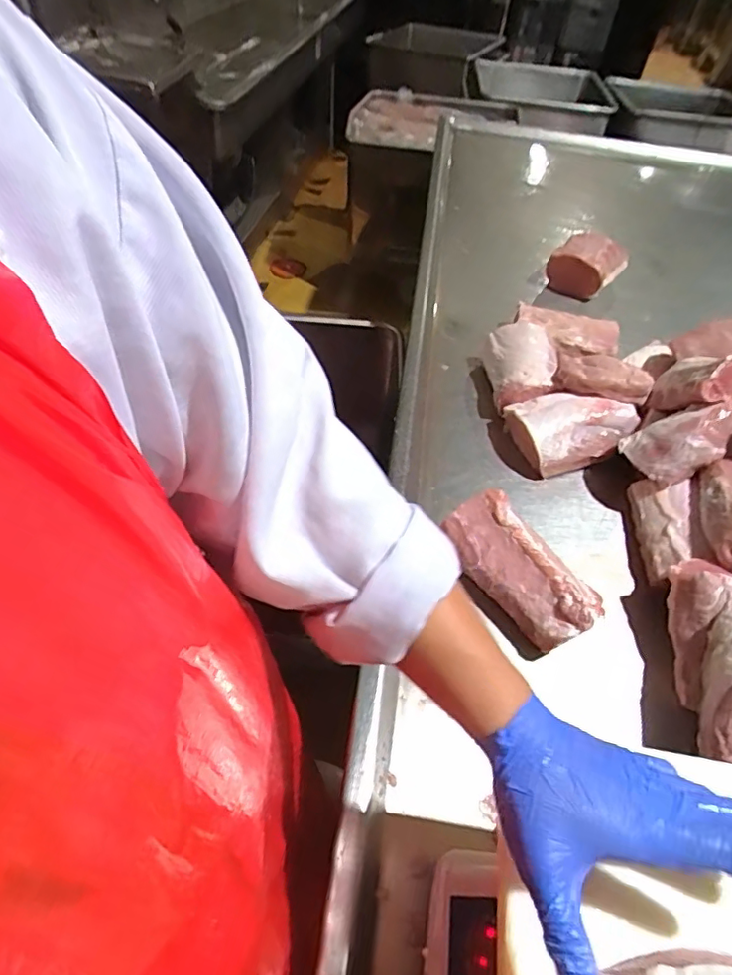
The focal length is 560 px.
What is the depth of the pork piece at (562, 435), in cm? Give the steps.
Endpoints: (515, 446), (636, 410)
Real size ≈ 18.6 cm
Size in the image = √((636 − 515)² + (446 − 410)²) = 126 px
Depth = focal length × real size / size in the image = 560 × 18.6 / 126 = 82.7 cm
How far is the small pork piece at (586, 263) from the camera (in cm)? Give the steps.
Endpoints: (550, 291), (612, 240)
Real size ≈ 16.4 cm
Size in the image = √((612 − 550)² + (291 − 240)²) = 80 px
Depth = focal length × real size / size in the image = 560 × 16.4 / 80 = 114.8 cm
